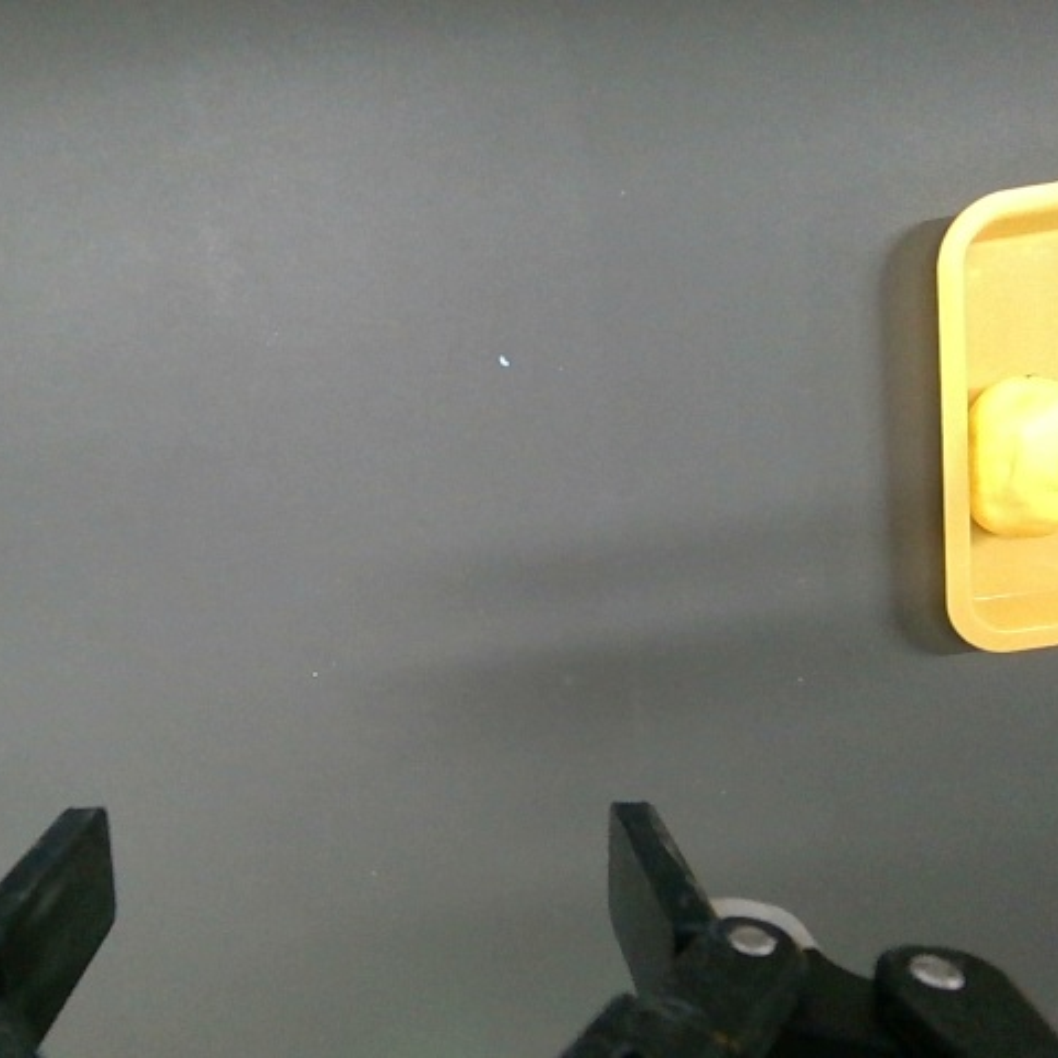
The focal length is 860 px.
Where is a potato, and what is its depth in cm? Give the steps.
Pixel: (1034, 455)
Endpoints: (1033, 375), (1033, 536)
Span in the image = 536 - 375 = 161 px
Actual span ≈ 9.0 cm
Depth = focal length × actual span / span in the image = 860 × 9.0 / 161 = 48.1 cm
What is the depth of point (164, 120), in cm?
47.5
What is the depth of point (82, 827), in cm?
13.9
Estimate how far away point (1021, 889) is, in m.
0.561
